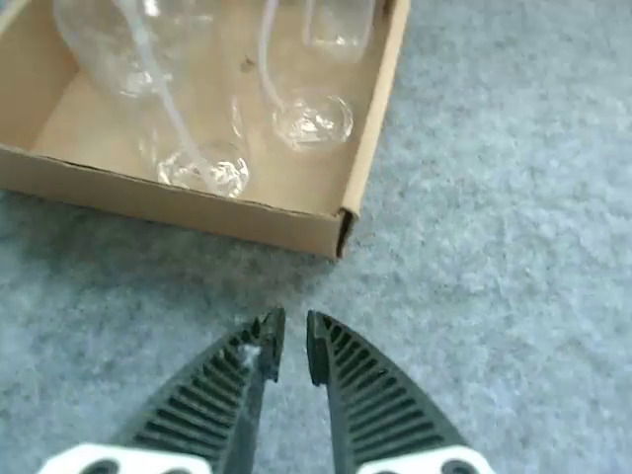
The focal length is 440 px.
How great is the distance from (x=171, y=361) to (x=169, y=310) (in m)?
0.019

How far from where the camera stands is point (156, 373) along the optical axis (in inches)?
6.10

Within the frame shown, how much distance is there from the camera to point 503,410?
0.152 metres

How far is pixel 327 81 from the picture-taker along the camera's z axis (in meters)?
0.214

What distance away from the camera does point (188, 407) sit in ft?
0.293

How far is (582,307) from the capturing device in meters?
0.168

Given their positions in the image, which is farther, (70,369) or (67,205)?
(67,205)

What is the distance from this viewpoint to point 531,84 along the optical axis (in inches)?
8.59

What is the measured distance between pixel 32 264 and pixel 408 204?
149mm

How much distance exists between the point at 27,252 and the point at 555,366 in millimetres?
201

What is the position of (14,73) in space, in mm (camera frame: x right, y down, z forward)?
(-124, -65, 176)

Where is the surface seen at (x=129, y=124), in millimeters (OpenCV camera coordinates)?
(-88, -50, 199)

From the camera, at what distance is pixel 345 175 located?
0.625 ft

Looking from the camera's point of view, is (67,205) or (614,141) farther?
(614,141)

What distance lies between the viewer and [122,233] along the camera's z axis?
17.7 cm

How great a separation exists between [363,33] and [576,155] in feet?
0.385

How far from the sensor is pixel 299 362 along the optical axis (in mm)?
157

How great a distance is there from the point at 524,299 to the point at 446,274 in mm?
30

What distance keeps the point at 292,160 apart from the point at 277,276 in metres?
0.054

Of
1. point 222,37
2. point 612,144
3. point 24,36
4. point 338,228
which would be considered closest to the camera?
point 338,228

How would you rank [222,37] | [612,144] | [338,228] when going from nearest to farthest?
[338,228]
[612,144]
[222,37]

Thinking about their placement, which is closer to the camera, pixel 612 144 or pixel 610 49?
pixel 612 144

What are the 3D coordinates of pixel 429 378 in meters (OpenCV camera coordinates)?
(0.036, 0.049, 0.156)
